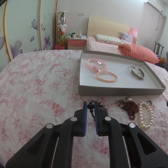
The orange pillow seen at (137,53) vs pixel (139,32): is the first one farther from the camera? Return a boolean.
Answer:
False
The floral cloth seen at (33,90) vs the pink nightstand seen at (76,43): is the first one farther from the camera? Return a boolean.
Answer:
False
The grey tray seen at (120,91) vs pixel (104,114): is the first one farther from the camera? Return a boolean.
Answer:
True
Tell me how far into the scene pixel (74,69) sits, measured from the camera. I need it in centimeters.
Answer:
Close to 26.6 cm.
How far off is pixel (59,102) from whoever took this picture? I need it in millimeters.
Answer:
I'd estimate 173 mm.
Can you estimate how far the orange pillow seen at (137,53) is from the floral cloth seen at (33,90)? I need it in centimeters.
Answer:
approx 131.8 cm
